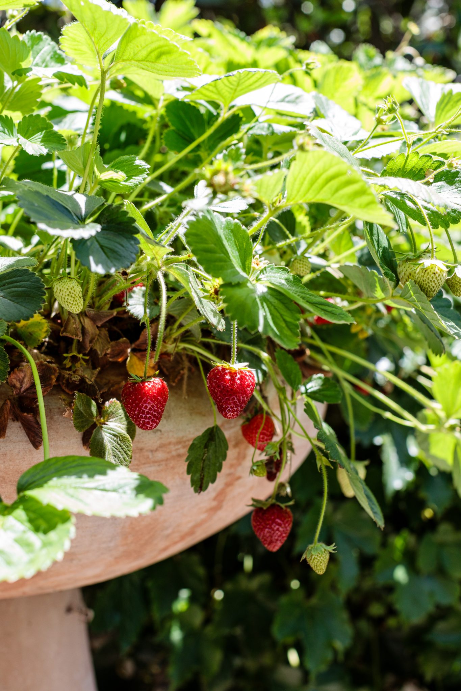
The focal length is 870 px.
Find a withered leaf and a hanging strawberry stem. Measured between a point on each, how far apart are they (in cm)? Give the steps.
Withered leaf: pixel (27, 379), depth: about 55.4 cm
Hanging strawberry stem: pixel (148, 324), depth: about 53.1 cm
Gap in the image plane: about 8.7 cm
Depth gap = 55.4 - 53.1 = 2.3 cm
Straight-line distance = sqrt(gap in the image plane^2 + depth gap^2) = sqrt(8.7^2 + 2.3^2) = 9.0 cm
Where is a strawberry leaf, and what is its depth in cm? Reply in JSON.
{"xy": [91, 486], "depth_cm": 44.5}
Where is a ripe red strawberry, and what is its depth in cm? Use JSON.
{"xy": [145, 401], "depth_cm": 52.0}
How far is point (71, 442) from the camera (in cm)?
56.0
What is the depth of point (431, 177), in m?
0.55
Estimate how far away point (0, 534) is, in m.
0.43
